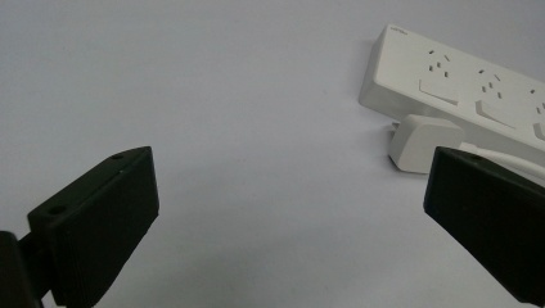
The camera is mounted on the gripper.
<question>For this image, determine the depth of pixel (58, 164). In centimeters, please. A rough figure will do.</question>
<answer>I'd say 15 centimeters.</answer>
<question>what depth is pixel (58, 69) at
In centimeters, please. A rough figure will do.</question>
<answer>Approximately 19 centimeters.</answer>
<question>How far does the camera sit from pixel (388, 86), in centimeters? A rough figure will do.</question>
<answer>Roughly 20 centimeters from the viewpoint.</answer>
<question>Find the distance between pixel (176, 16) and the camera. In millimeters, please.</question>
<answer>Somewhere near 238 millimeters.</answer>
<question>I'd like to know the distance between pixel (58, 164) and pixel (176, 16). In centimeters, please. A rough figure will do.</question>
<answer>It's about 16 centimeters.</answer>
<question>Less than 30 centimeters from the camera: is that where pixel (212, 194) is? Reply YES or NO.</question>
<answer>YES.</answer>
